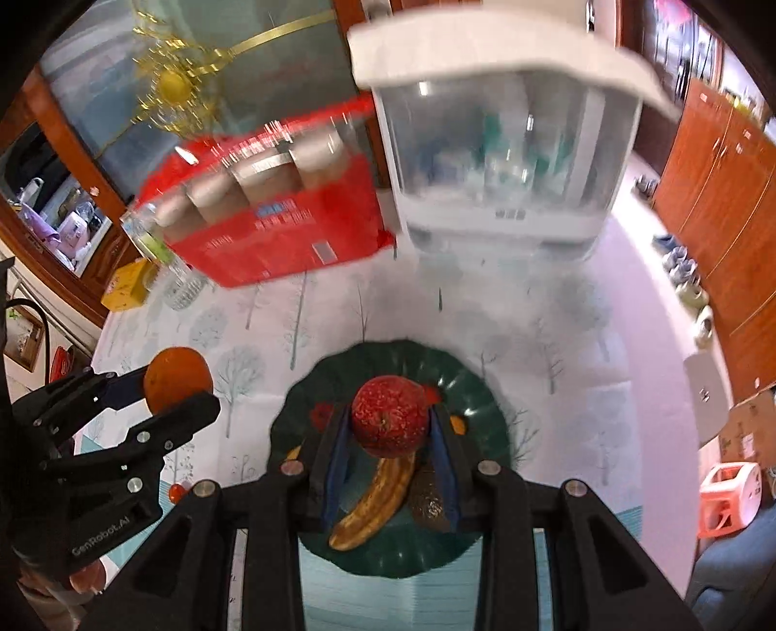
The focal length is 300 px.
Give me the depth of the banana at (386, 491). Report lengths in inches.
About 9 inches.
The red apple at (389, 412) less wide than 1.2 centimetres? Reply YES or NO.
NO.
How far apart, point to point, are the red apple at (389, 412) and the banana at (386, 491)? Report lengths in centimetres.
approx 16 centimetres
